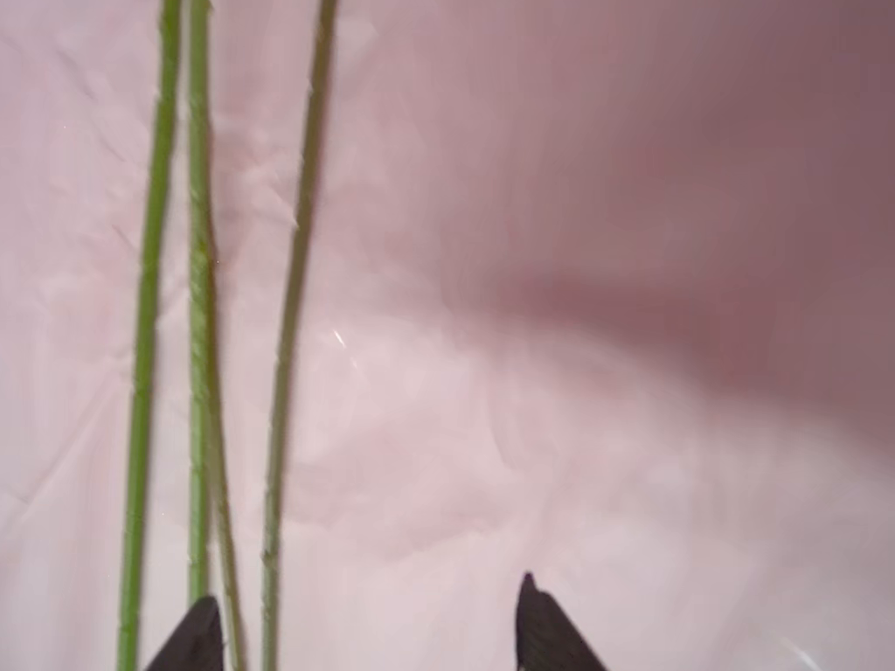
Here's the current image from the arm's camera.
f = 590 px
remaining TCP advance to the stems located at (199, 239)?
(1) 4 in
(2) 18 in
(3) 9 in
(1) 4 in
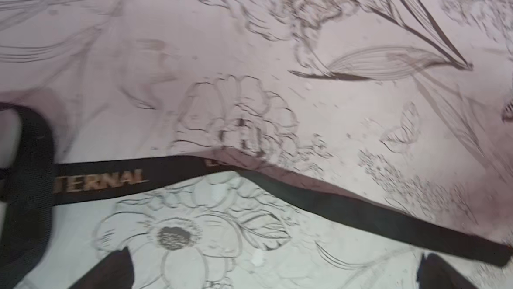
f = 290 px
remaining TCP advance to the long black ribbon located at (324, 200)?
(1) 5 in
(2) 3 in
(1) 5 in
